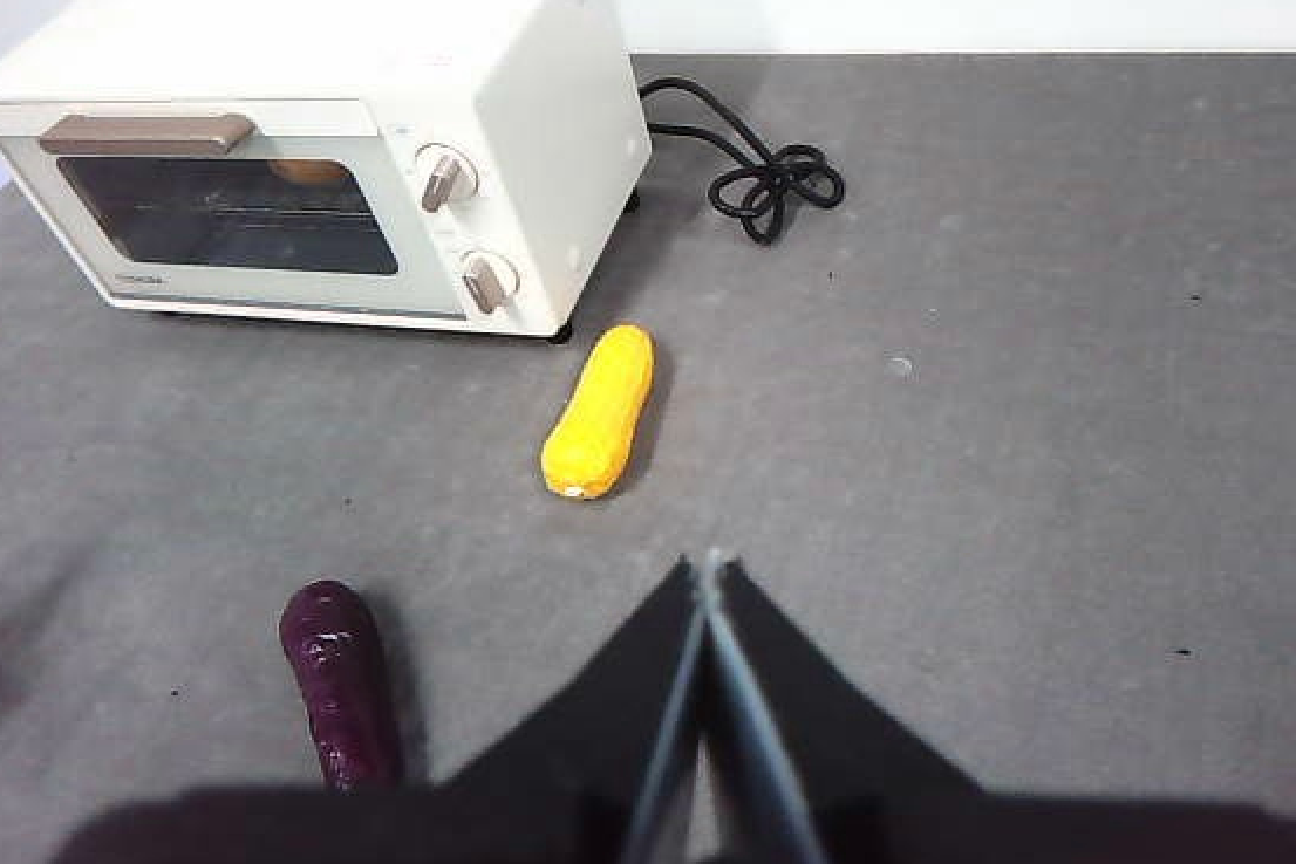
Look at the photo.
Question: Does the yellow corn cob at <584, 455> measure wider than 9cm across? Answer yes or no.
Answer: no

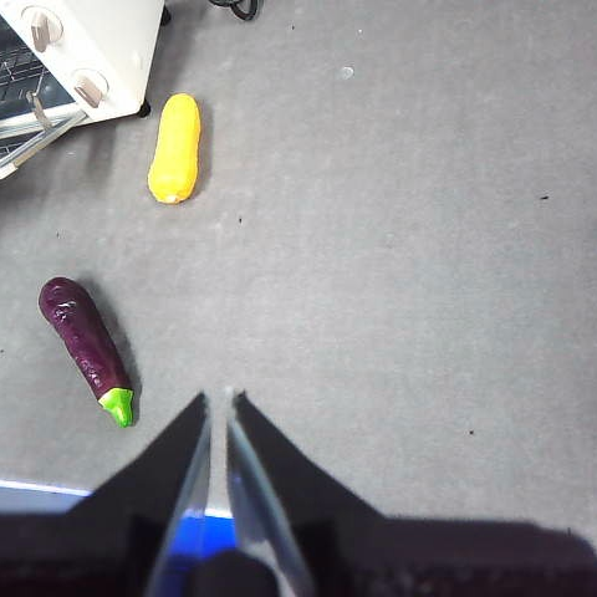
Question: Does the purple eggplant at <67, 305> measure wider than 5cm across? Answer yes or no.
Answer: no

